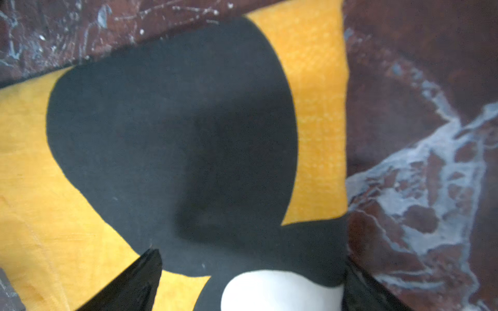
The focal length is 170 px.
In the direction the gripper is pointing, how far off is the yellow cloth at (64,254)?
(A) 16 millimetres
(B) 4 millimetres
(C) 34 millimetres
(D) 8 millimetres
(C) 34 millimetres
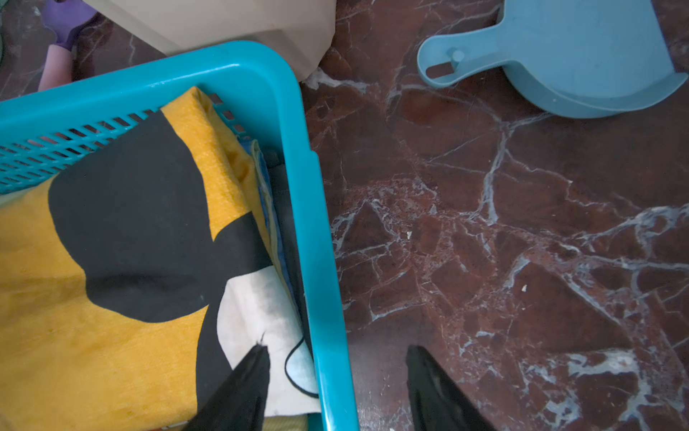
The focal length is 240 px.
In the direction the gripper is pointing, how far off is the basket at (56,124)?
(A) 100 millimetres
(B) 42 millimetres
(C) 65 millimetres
(A) 100 millimetres
